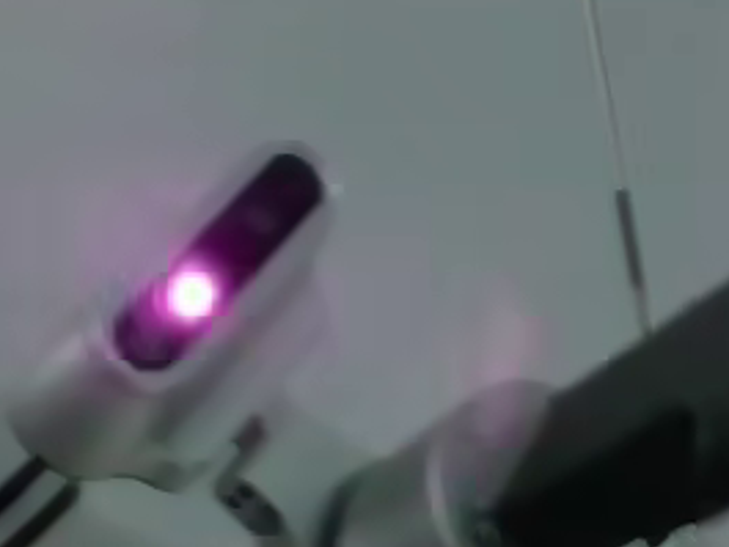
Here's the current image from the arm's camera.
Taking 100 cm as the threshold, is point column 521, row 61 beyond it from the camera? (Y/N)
N

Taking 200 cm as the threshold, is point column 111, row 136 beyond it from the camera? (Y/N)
N

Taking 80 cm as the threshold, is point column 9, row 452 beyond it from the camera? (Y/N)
N

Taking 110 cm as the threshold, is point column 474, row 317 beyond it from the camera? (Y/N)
N

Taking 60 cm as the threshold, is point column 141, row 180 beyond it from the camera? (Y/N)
Y

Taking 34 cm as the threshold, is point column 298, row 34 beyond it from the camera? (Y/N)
Y

